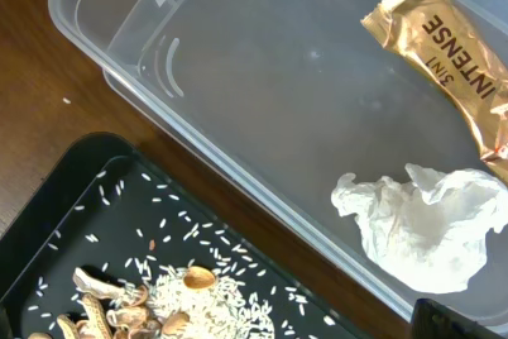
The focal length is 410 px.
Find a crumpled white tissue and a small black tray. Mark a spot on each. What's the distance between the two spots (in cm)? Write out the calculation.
Crumpled white tissue: at (427, 220), depth: about 20.4 cm
Small black tray: at (49, 240), depth: about 27.9 cm
Offset across the image: about 21.9 cm
Depth offset = 27.9 - 20.4 = 7.5 cm
Total distance = sqrt(offset across the image^2 + depth offset^2) = sqrt(21.9^2 + 7.5^2) = 23.1 cm
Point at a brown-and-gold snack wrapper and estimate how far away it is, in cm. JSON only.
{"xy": [484, 81], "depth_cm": 22.5}
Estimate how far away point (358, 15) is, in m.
0.266
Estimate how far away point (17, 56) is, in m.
0.291
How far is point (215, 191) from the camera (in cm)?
27.1
